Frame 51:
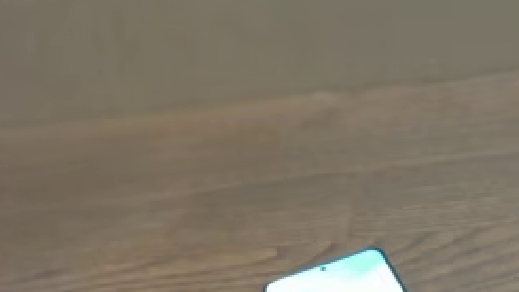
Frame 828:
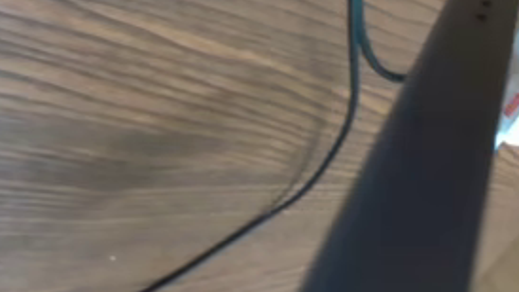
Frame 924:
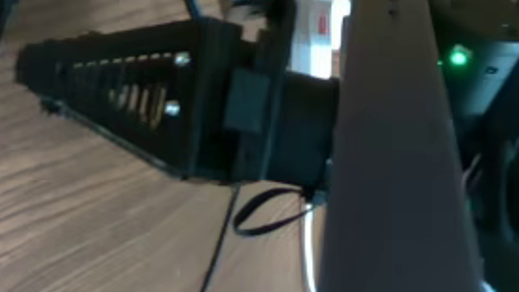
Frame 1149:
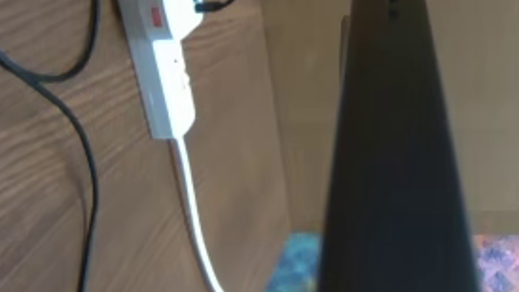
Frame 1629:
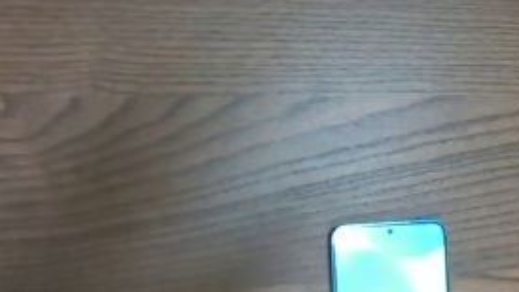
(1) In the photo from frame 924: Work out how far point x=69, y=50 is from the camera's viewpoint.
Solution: about 28.0 cm
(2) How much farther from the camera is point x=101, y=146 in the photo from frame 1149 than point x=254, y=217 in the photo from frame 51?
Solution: 10.8 cm
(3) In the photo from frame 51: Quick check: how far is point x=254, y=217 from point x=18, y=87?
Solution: about 34.9 cm
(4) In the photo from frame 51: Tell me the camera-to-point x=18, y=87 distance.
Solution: about 68.7 cm
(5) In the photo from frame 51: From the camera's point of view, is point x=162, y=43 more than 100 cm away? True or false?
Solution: false
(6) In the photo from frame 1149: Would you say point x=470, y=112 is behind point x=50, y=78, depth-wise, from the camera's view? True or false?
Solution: true
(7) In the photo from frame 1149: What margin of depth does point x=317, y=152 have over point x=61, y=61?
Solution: about 54.1 cm
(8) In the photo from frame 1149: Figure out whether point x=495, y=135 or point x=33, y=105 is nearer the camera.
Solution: point x=33, y=105
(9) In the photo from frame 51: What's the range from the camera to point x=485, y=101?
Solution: about 53.5 cm
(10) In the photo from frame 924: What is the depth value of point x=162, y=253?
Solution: about 49.8 cm
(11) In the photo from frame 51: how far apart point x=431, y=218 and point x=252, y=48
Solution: about 29.1 cm
